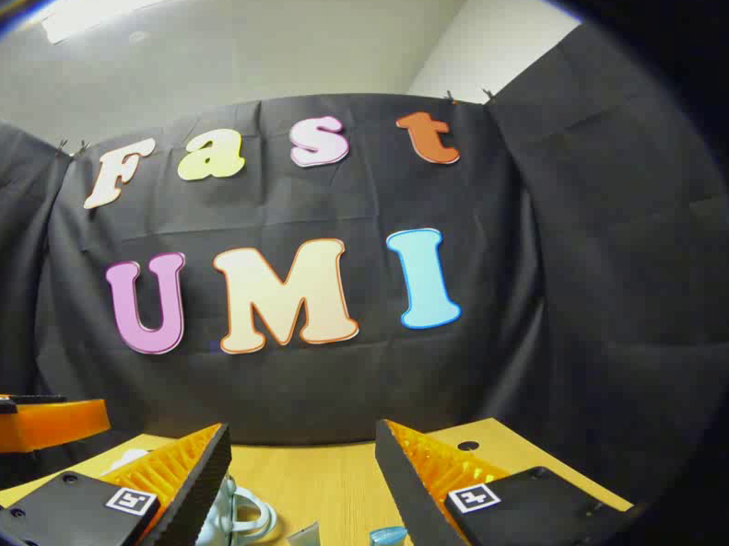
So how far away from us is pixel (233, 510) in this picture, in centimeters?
About 30.5 centimeters.

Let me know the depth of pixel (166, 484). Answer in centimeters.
About 5.8 centimeters.

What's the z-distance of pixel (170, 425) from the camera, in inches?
About 23.6 inches.

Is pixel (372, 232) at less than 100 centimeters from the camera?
Yes.

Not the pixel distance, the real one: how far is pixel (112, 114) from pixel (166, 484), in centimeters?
About 262.7 centimeters.

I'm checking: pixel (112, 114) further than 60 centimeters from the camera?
Yes.

